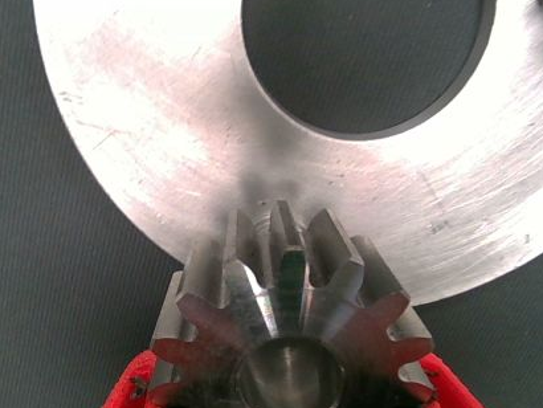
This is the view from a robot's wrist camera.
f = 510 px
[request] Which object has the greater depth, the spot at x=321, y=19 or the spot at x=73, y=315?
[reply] spot at x=73, y=315
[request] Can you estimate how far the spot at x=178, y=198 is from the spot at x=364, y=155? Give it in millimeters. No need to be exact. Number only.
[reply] 44
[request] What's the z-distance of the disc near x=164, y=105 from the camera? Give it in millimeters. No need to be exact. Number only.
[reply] 113
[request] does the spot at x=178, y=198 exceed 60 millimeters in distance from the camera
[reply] yes
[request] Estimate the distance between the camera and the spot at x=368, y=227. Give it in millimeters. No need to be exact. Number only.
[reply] 123
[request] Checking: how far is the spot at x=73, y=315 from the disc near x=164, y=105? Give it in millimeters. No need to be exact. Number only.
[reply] 64
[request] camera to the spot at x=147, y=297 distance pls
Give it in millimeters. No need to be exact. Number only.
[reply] 132
